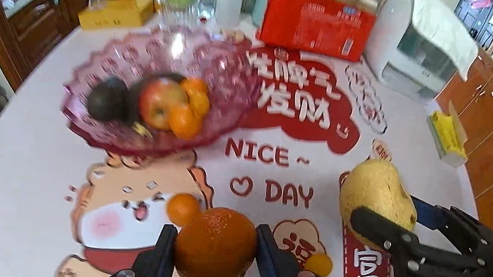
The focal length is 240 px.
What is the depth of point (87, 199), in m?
0.275
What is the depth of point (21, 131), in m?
0.316
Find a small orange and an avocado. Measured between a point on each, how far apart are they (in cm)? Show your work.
Small orange: at (183, 207), depth: about 24.7 cm
Avocado: at (108, 98), depth: about 26.3 cm
Difference across the image: about 16.2 cm
Depth difference = 26.3 - 24.7 = 1.6 cm
Distance = sqrt(difference across the image^2 + depth difference^2) = sqrt(16.2^2 + 1.6^2) = 16.3 cm
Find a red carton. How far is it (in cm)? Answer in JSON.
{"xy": [314, 23], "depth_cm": 40.7}
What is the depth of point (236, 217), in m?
0.114
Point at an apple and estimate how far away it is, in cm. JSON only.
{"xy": [162, 102], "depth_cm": 28.6}
